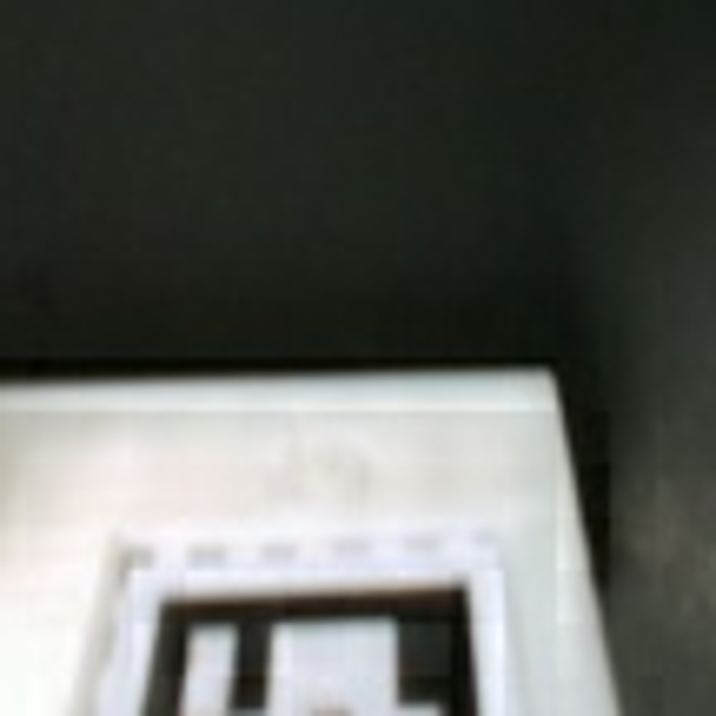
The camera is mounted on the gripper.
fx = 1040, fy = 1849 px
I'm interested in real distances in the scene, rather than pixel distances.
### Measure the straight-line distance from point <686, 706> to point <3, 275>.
A string stretched from point <686, 706> to point <3, 275> would measure 6.4 cm.

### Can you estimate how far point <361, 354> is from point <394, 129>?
Measured point to point, point <394, 129> and point <361, 354> are 1.2 cm apart.

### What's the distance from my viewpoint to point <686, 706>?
Point <686, 706> lies at roughly 9.7 cm from the camera.

